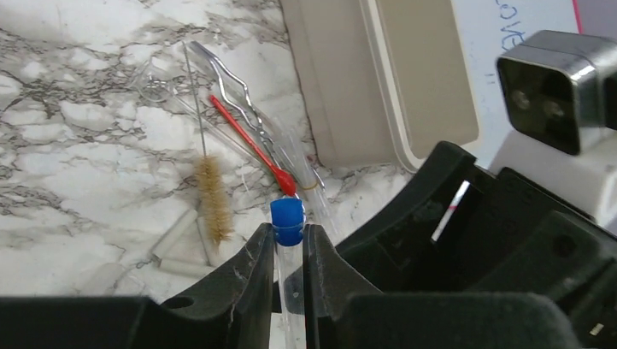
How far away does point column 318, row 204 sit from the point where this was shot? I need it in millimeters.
453
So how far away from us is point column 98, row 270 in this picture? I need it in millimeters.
298
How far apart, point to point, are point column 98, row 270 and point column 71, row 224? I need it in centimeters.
4.3
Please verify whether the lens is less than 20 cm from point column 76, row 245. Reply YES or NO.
NO
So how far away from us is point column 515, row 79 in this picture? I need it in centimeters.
15.9
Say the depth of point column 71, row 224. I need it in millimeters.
290
